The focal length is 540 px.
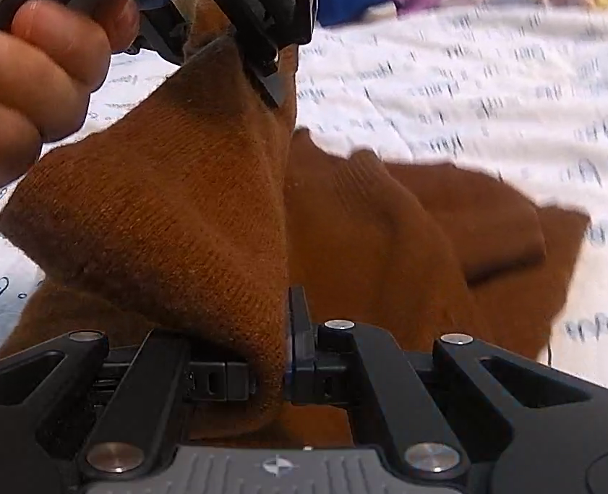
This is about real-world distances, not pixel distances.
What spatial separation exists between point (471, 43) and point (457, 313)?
1.570 ft

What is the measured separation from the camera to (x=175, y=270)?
3.65 inches

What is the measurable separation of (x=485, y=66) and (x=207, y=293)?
510 mm

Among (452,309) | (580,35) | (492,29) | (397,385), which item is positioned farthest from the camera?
(492,29)

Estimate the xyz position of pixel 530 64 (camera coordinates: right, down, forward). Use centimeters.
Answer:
(24.7, -18.9, 52.1)

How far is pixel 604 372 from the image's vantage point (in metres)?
0.187

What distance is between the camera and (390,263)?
9.65 inches

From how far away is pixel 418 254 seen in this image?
24.2 cm

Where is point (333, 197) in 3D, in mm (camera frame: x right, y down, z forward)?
(18, -29, 319)

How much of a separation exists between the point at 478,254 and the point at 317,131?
0.223 m

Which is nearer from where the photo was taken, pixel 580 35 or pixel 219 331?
pixel 219 331

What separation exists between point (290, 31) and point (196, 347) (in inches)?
5.58

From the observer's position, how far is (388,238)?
258 mm

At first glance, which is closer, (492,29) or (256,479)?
(256,479)

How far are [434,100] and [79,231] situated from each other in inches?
16.07

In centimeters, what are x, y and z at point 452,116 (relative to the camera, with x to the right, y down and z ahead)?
(12.1, -10.3, 41.6)

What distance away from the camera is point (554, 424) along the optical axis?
0.064 metres

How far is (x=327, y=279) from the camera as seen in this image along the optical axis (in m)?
0.246

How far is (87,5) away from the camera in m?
0.125

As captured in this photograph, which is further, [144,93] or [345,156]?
[144,93]

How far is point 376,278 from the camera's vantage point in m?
0.240

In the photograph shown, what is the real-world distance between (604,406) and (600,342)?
0.158 meters

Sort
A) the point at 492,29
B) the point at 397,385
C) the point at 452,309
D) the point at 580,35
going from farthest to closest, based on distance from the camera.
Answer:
1. the point at 492,29
2. the point at 580,35
3. the point at 452,309
4. the point at 397,385
